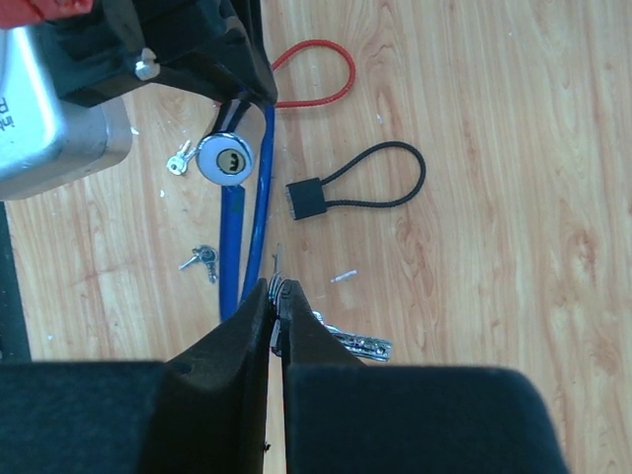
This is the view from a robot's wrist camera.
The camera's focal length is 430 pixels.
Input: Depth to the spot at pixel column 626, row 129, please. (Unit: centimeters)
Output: 46 centimeters
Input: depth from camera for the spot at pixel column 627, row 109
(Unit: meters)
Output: 0.46 meters
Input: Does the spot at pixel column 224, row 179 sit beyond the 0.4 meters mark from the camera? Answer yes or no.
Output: No
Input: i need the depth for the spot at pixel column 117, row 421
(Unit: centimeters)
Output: 3 centimeters
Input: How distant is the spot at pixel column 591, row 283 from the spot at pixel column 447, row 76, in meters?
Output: 0.26 meters
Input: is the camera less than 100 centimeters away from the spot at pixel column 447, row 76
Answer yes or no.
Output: Yes
